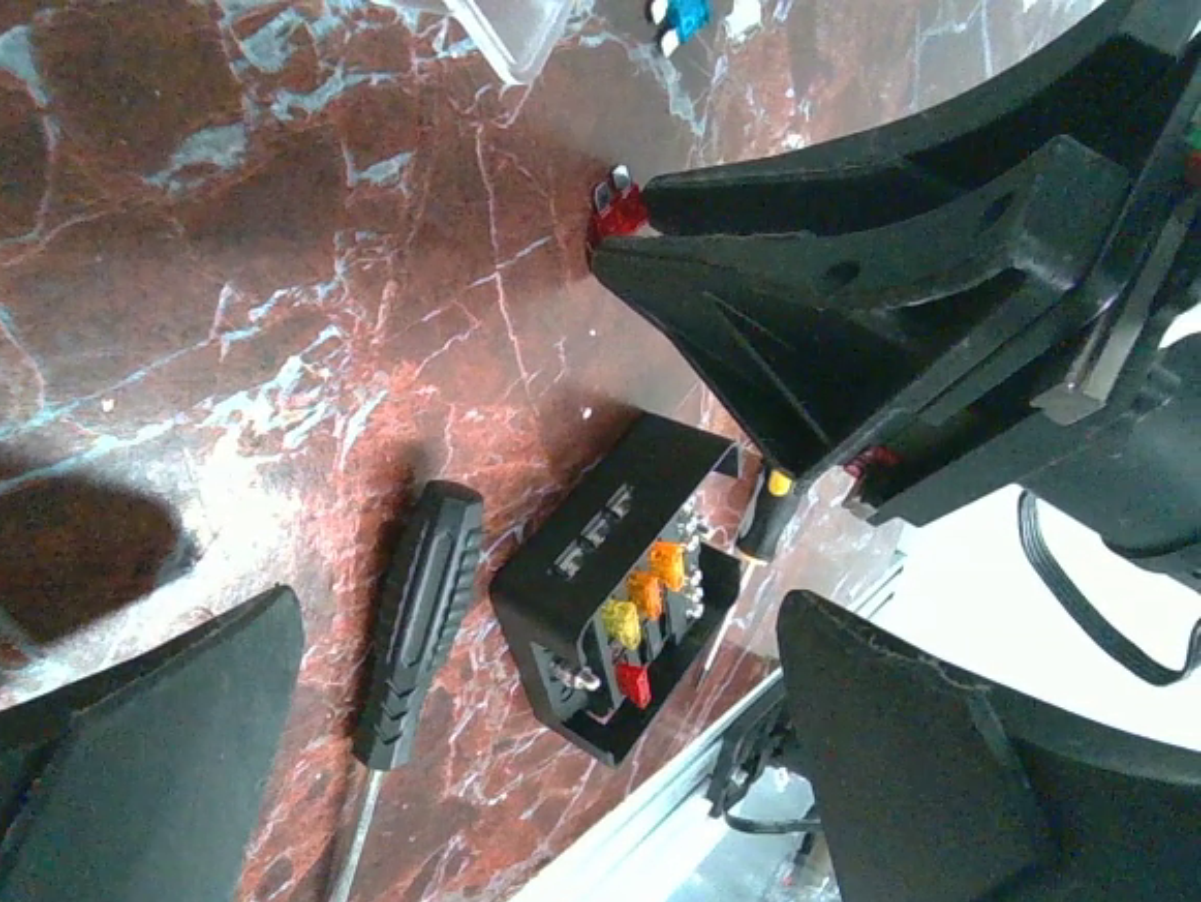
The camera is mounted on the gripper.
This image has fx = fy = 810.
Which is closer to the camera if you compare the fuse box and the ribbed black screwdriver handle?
the ribbed black screwdriver handle
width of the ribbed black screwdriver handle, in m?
about 0.018 metres
